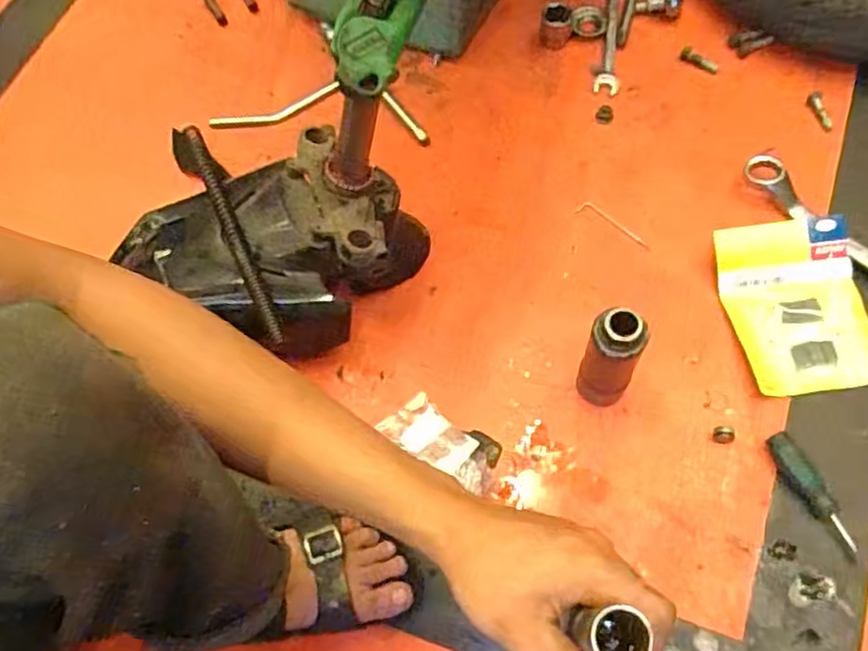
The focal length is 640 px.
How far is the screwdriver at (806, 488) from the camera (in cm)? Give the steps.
Edges: (769, 438), (857, 556)
True span across the line of sight ≈ 14.5 cm
Span in the image = sqrt((857 - 769)^2 + (556 - 438)^2) = 147 px
Depth = focal length * true span / span in the image = 640 * 14.5 / 147 = 63.1 cm
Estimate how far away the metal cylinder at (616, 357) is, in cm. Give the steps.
Edges: (630, 310), (588, 404)
True span across the line of sight ≈ 10.1 cm
Span in the image = sqrt((630 - 588)^2 + (404 - 310)^2) = 103 px
Depth = focal length * true span / span in the image = 640 * 10.1 / 103 = 62.8 cm
